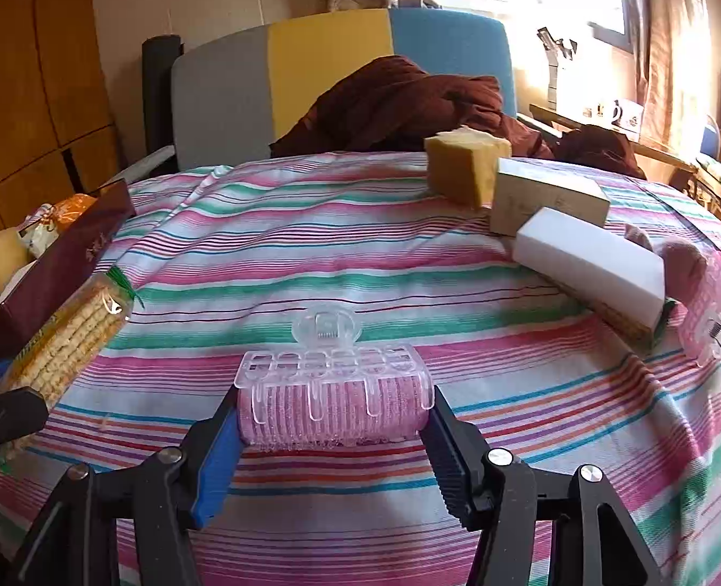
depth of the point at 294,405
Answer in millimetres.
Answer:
About 98 mm
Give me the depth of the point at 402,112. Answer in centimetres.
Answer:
About 38.3 cm
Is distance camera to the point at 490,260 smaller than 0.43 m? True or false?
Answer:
True
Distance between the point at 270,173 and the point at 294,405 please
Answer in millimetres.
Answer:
About 339 mm
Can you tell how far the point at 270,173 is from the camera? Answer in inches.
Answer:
About 14.6 in
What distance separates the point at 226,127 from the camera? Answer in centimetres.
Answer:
About 90.5 cm
